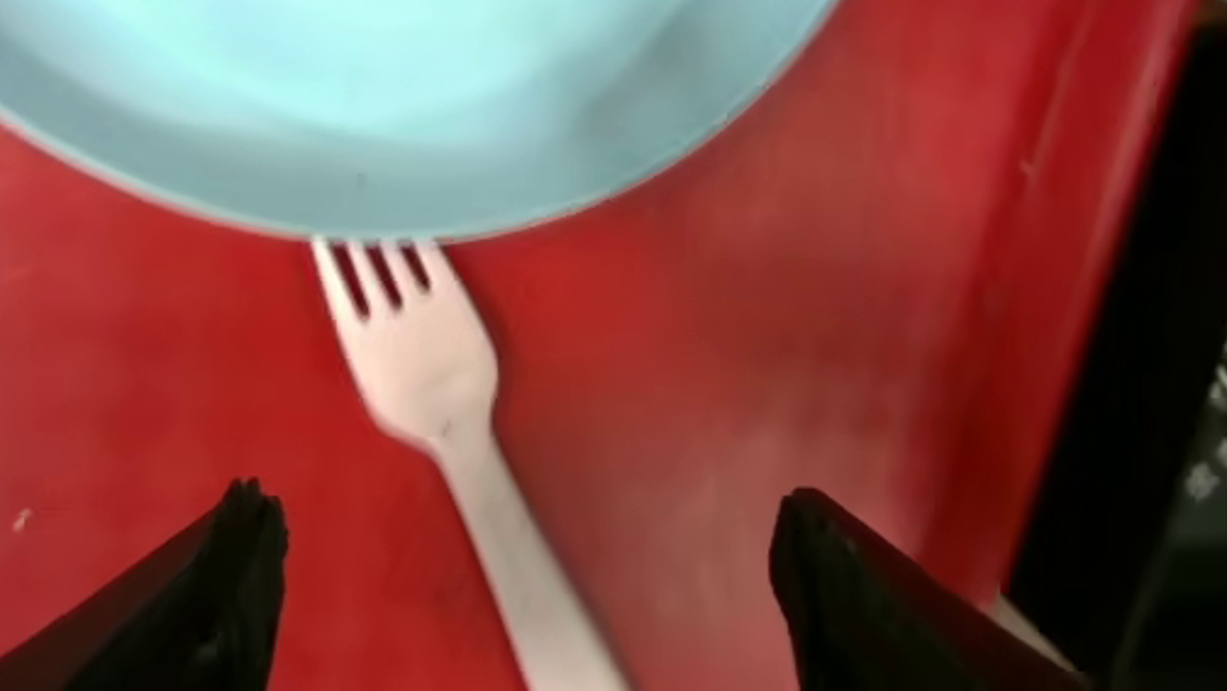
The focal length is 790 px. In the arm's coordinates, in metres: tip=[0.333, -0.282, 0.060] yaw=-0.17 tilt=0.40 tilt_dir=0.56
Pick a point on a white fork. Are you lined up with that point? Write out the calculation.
White fork: at (415, 345)
Going straight down, the gripper lands at: (431, 361)
Offset right in the image ≈ -0.004 m
Offset up in the image ≈ 0.003 m
Image right, in the arm's axes = (cos(yaw), sin(yaw)) = (cos(-0.17), sin(-0.17)) = (0.986, -0.169)
Image up, in the arm's axes = (-sin(yaw), cos(yaw)) = (0.169, 0.986)
Move = offset right * image right + offset up * image up = -0.004 * (0.986, -0.169) + 0.003 * (0.169, 0.986) = (-0.003, 0.004) m
New position = tip + move = (0.333, -0.282) + (-0.003, 0.004) = (0.330, -0.278) m
Distance to move = sqrt((-0.003)^2 + 0.004^2) = 0.005 m
Lined up (within 0.02 m)? 0.005 < 0.02, so yes
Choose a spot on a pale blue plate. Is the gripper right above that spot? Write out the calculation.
Pale blue plate: at (354, 23)
Going straight down, the gripper lands at: (431, 361)
Offset right in the image ≈ -0.013 m
Offset up in the image ≈ 0.065 m
Image right, in the arm's axes = (cos(yaw), sin(yaw)) = (cos(-0.17), sin(-0.17)) = (0.986, -0.169)
Image up, in the arm's axes = (-sin(yaw), cos(yaw)) = (0.169, 0.986)
Move = offset right * image right + offset up * image up = -0.013 * (0.986, -0.169) + 0.065 * (0.169, 0.986) = (-0.002, 0.066) m
New position = tip + move = (0.333, -0.282) + (-0.002, 0.066) = (0.331, -0.216) m
Distance to move = sqrt((-0.002)^2 + 0.066^2) = 0.066 m
Lined up (within 0.02 m)? 0.066 >= 0.02, so no
